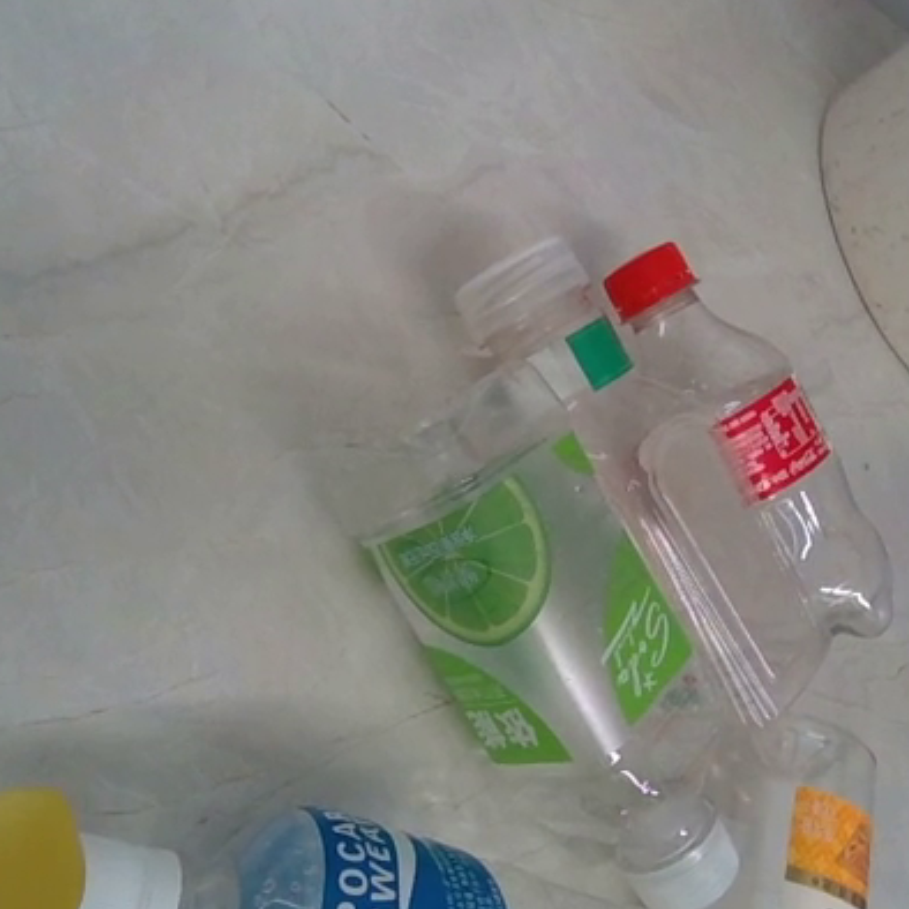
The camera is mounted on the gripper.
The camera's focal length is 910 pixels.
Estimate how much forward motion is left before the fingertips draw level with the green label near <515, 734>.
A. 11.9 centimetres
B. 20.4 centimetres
A.
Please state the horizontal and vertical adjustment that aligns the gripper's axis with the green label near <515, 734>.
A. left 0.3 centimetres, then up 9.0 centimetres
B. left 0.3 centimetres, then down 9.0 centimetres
B.
